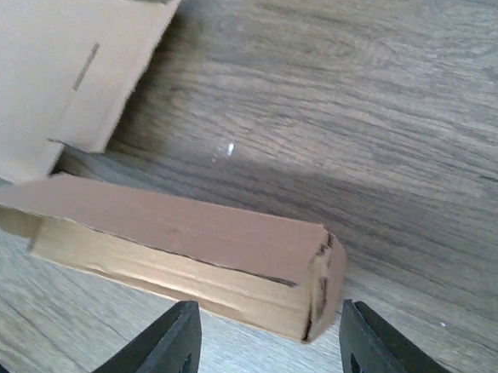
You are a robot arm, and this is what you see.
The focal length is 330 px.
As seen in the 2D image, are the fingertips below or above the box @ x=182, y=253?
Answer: Below.
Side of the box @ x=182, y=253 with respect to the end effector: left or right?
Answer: Left.
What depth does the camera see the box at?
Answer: 12.5 cm.
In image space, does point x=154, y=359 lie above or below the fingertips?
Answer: Below.
